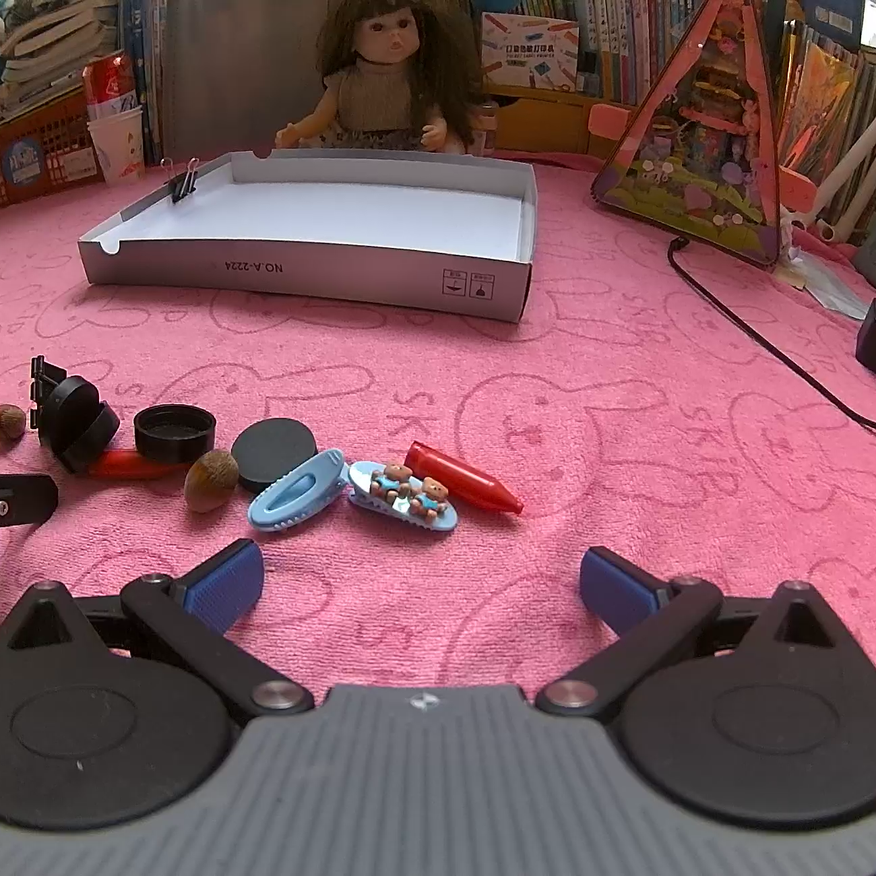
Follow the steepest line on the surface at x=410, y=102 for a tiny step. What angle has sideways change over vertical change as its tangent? Roughly 14°.
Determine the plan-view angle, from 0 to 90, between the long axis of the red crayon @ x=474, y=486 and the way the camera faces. Roughly 64°.
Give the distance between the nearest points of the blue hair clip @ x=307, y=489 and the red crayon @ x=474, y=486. Roughly 2.4 centimeters.
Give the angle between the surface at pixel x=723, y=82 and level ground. Roughly 78°.
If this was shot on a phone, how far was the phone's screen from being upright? Roughly 46°.
